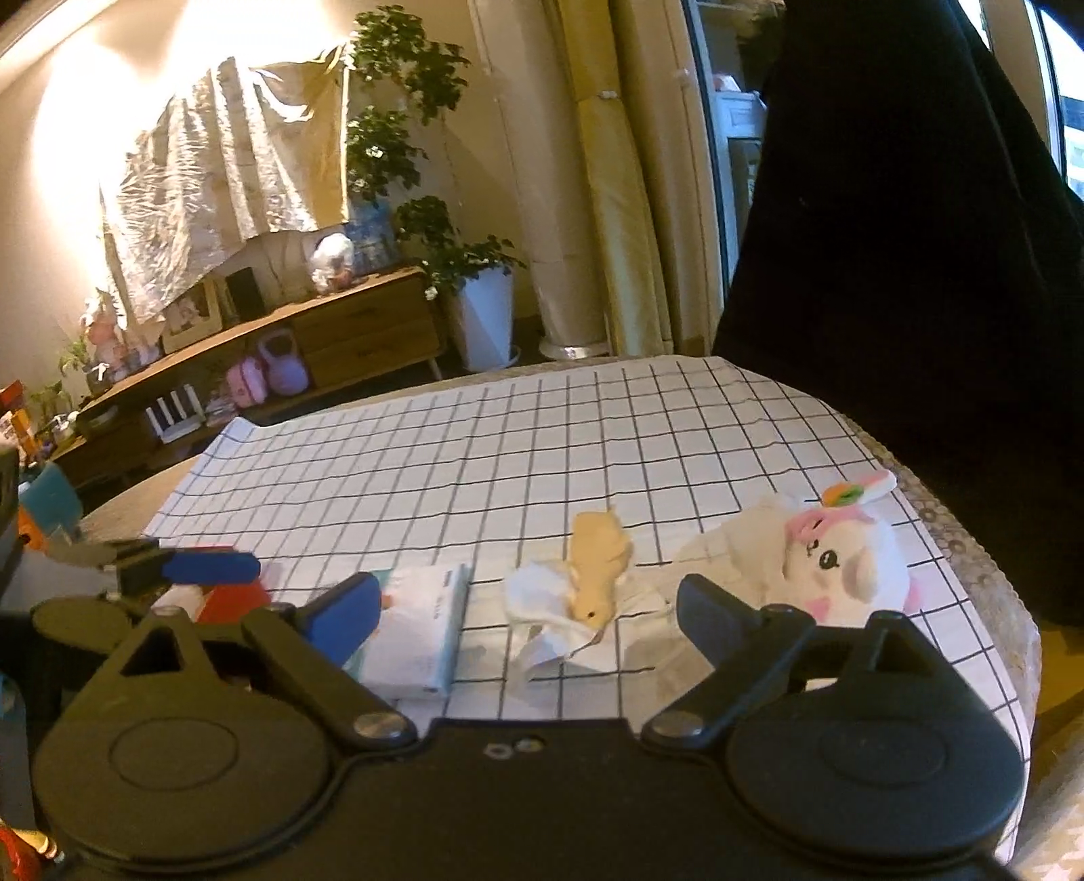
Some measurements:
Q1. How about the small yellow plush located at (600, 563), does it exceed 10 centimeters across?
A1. nope

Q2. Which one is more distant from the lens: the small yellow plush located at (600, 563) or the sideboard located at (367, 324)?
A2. the sideboard

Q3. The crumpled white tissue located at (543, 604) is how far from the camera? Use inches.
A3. about 12.2 inches

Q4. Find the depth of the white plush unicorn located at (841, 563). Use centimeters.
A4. about 23.4 centimeters

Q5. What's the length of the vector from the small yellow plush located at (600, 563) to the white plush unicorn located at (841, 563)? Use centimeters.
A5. about 16.2 centimeters

